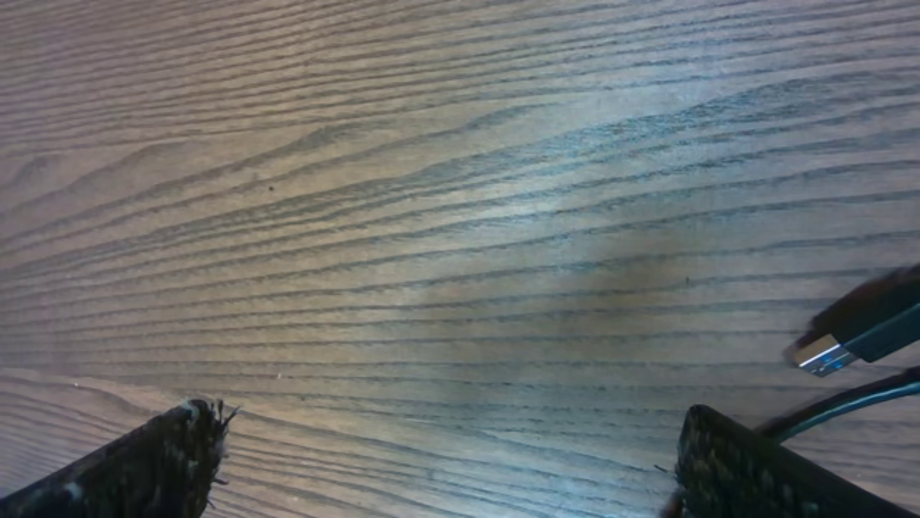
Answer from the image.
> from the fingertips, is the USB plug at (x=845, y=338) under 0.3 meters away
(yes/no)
Yes.
